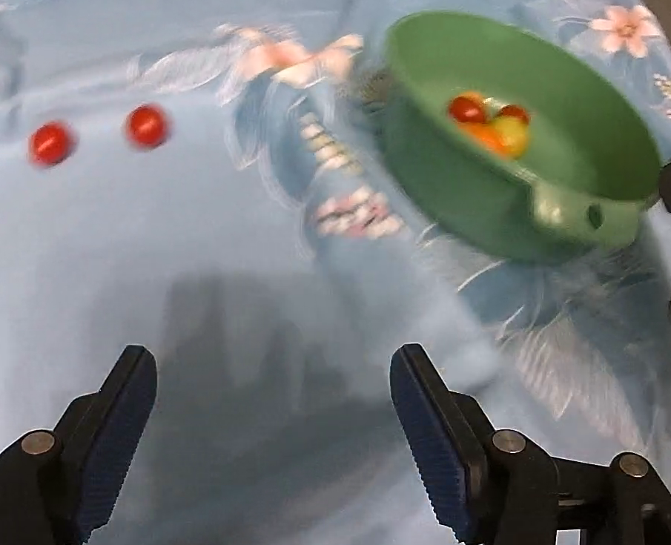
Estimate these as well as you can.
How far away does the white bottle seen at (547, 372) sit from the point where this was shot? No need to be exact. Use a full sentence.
I don't see the white bottle anywhere in the frame.
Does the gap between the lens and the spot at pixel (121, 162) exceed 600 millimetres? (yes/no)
No
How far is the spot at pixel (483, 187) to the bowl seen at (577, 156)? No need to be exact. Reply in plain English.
Straight-line distance, the spot at pixel (483, 187) to the bowl seen at (577, 156): 175 millimetres.
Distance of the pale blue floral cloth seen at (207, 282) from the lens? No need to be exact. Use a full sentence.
The pale blue floral cloth seen at (207, 282) lies at roughly 220 millimetres from the camera.
